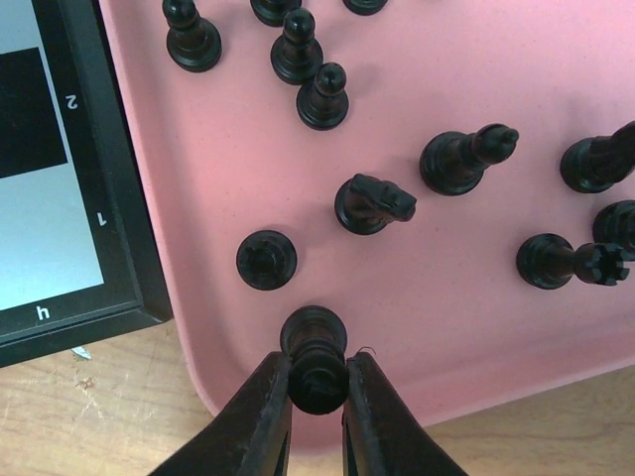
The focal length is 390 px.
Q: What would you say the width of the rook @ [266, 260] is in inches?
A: 0.7 inches
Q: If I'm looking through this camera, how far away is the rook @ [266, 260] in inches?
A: 4.3 inches
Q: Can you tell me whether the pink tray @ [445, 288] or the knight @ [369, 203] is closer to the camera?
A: The knight
